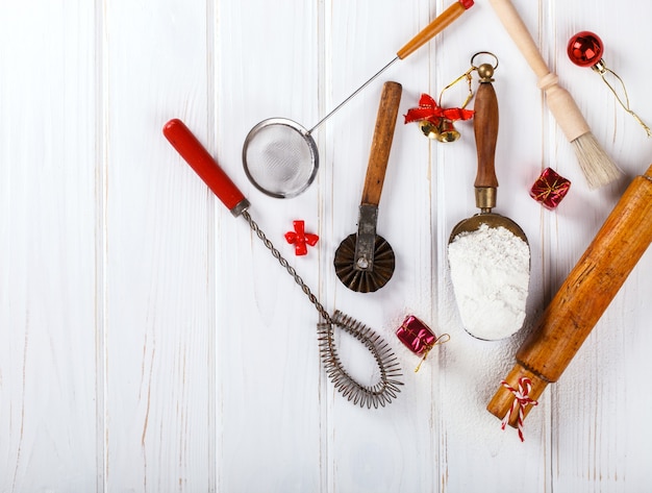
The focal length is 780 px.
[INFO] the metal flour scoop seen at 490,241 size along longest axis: 8.6 inches
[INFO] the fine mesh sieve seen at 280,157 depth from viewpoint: 25.1 inches
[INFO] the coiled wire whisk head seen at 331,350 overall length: 7.8 inches
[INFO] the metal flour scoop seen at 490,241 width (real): 2.5 inches
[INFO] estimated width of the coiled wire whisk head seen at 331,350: 1.9 inches
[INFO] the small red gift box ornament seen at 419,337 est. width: 1.3 inches
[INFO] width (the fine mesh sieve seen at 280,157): 2.7 inches
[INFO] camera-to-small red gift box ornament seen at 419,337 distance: 25.1 inches
